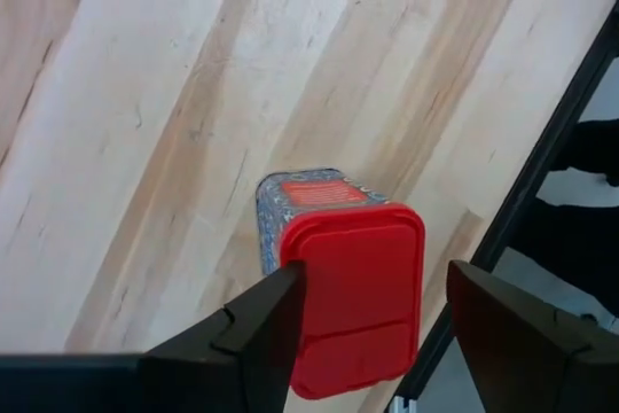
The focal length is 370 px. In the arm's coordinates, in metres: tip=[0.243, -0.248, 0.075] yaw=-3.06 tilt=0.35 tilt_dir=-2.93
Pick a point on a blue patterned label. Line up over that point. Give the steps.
Blue patterned label: at (299, 193)
Where the gripper would land: (374, 269)
Gap right in the picture ≈ -0.014 m
Gap up in the picture ≈ 0.015 m
Picture right, in the arm's axes = (cos(yaw), sin(yaw)) = (cos(-3.06), sin(-3.06)) = (-0.997, -0.082)
Picture up, in the arm's axes = (-sin(yaw), cos(yaw)) = (0.082, -0.997)
Move = gap right × picture right + gap up × picture up = -0.014 × (-0.997, -0.082) + 0.015 × (0.082, -0.997) = (0.015, -0.014) m
New position = tip + move = (0.243, -0.248) + (0.015, -0.014) = (0.258, -0.262) m
Length of the move = √(0.015² + (-0.014)²) = 0.021 m
Lined up already (within 0.02 m)? 0.021 ≥ 0.02, so no
